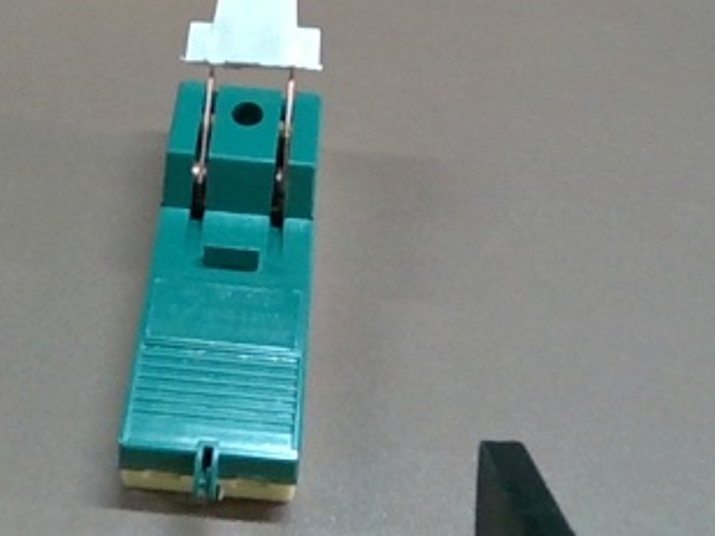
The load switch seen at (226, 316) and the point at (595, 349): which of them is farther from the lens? the point at (595, 349)
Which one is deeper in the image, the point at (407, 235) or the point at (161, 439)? the point at (407, 235)
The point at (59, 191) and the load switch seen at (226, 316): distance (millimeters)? 86 mm
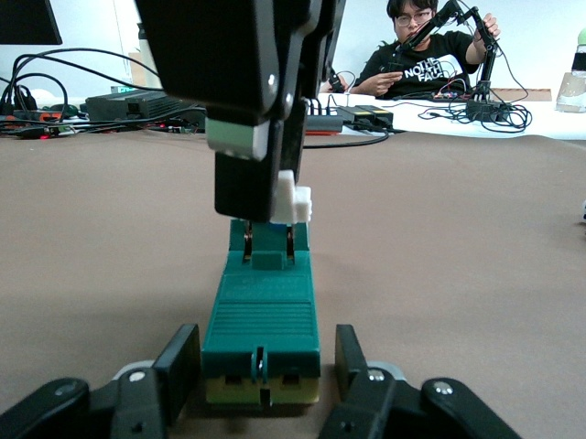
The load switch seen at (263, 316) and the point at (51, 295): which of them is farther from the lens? the point at (51, 295)
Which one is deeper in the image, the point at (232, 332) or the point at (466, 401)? the point at (232, 332)
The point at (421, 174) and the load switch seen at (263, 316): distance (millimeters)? 334 mm
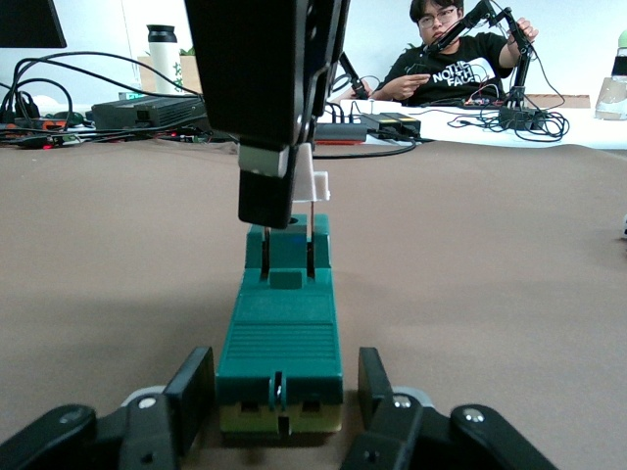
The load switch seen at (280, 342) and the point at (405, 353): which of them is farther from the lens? the point at (405, 353)
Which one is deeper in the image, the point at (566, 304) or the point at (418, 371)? the point at (566, 304)
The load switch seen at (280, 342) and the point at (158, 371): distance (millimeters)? 65 mm
